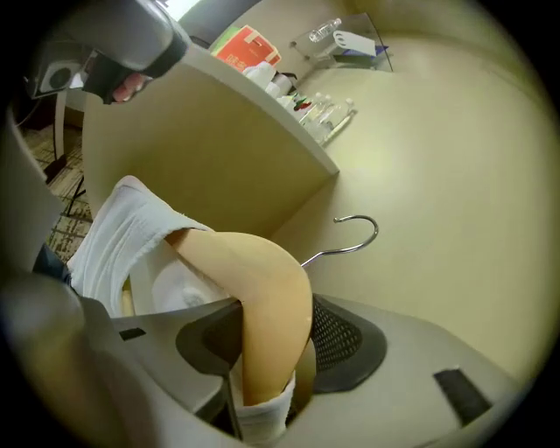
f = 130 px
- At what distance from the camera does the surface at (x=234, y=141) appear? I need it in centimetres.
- Around 20.6 centimetres.
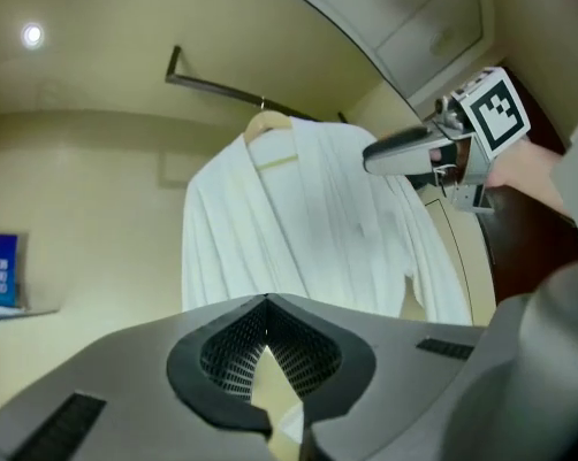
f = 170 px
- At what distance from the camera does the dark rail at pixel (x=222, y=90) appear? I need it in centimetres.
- Around 32.4 centimetres.
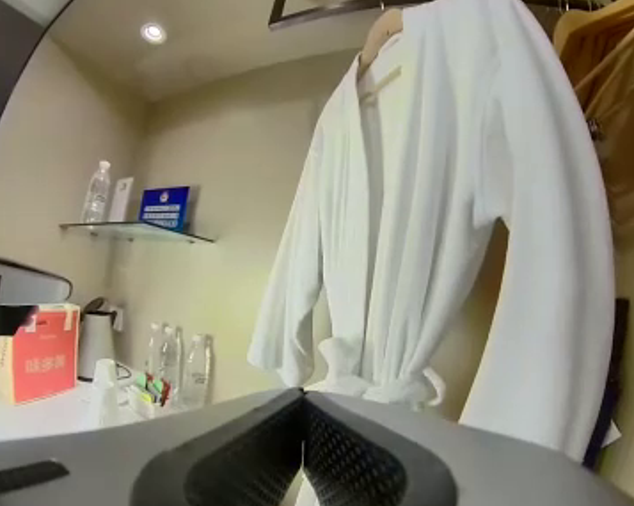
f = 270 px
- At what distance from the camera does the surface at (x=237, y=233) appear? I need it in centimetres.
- Around 75.6 centimetres.
